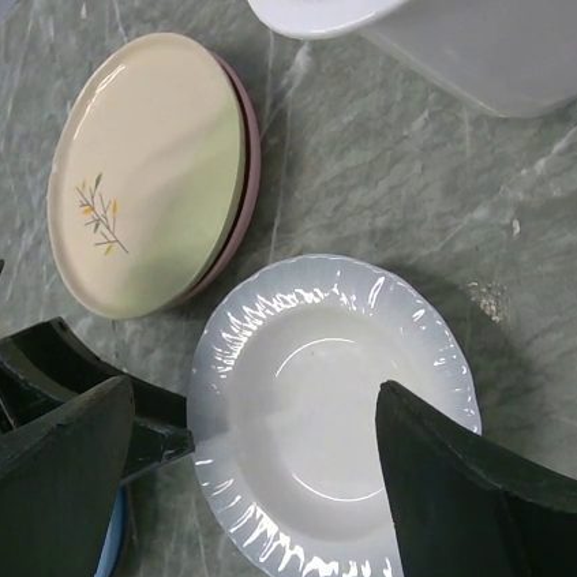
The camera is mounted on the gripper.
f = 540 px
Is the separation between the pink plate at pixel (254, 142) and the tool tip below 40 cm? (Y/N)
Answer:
Y
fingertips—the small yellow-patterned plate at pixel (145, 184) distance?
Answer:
28.6 cm
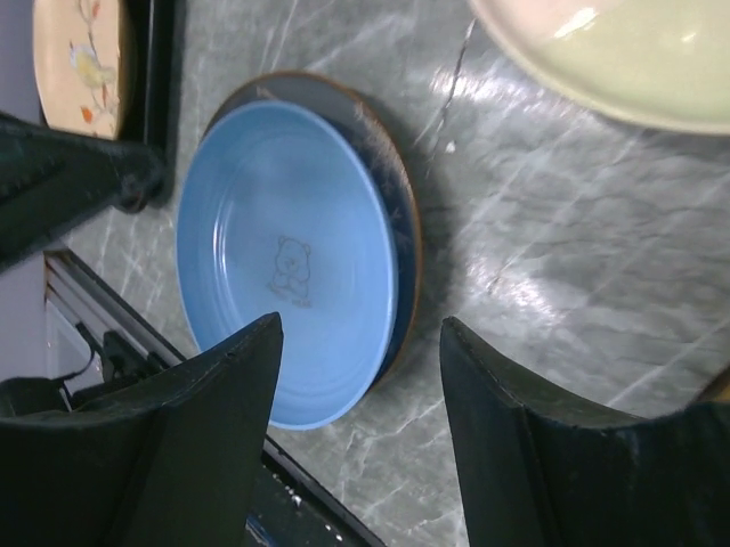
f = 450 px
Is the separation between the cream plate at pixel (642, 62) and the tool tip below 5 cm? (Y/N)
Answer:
N
